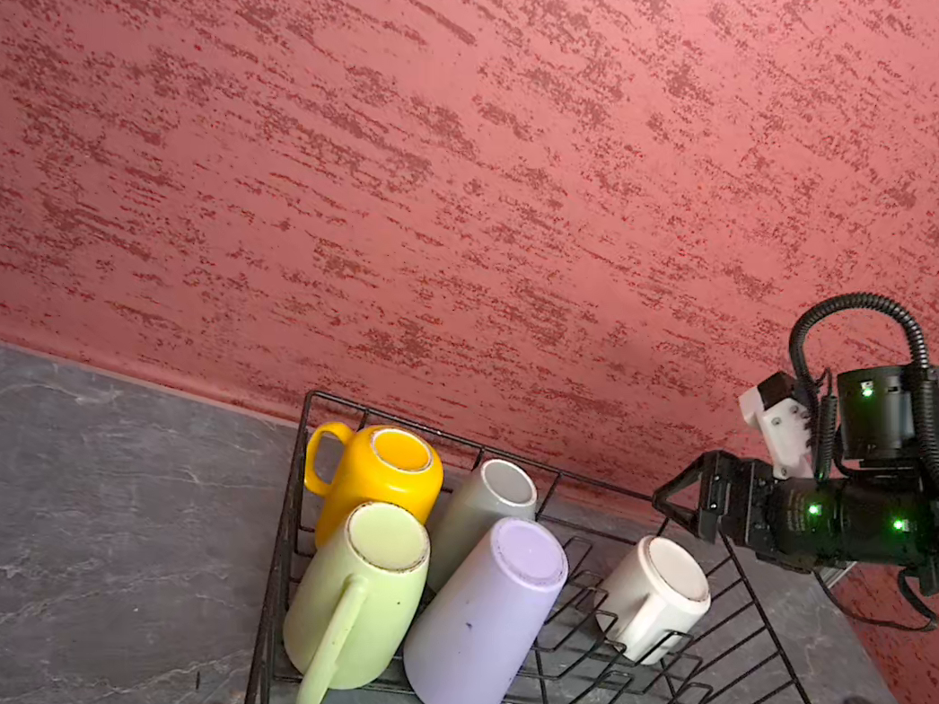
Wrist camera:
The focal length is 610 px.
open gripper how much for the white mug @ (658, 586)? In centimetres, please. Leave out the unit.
10.8

